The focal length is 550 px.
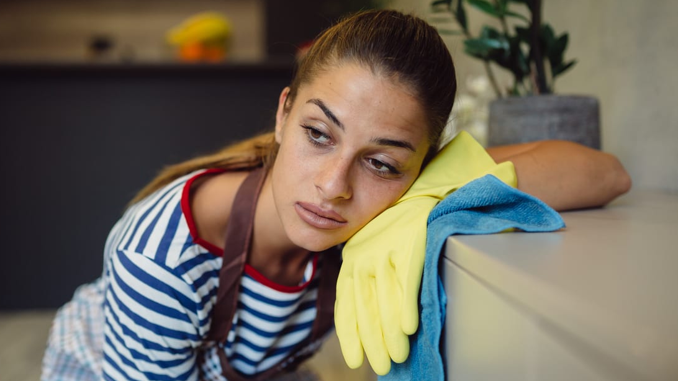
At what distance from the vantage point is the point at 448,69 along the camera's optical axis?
2.17 feet

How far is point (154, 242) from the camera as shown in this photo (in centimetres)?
70

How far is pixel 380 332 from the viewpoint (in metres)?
0.51

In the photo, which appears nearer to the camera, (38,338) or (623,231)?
(623,231)

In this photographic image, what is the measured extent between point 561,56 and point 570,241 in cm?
58

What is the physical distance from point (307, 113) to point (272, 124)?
0.41 meters

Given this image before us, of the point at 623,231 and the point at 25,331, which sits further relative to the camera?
the point at 25,331

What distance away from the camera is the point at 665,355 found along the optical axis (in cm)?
23

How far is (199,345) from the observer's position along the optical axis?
793 millimetres

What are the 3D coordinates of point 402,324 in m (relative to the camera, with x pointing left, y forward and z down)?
(-0.05, 0.47, 0.12)

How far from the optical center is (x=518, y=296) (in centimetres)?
33

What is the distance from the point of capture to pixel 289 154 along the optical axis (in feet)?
2.13

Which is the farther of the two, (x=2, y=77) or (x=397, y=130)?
(x=2, y=77)

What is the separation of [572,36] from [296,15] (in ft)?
5.26

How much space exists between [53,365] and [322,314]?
474 mm

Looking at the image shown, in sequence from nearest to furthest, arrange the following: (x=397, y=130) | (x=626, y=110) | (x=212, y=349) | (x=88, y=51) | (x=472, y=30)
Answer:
(x=397, y=130)
(x=212, y=349)
(x=626, y=110)
(x=472, y=30)
(x=88, y=51)

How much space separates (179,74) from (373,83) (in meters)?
1.75

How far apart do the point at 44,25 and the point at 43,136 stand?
1.63 m

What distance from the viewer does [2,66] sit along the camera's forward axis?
6.74ft

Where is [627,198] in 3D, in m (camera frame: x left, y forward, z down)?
(-0.44, 0.84, 0.01)

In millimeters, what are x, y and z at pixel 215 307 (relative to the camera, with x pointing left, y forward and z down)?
(175, 775, 166)

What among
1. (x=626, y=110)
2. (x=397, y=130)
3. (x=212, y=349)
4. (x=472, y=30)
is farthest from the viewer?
(x=472, y=30)

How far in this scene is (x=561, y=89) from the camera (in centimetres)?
129
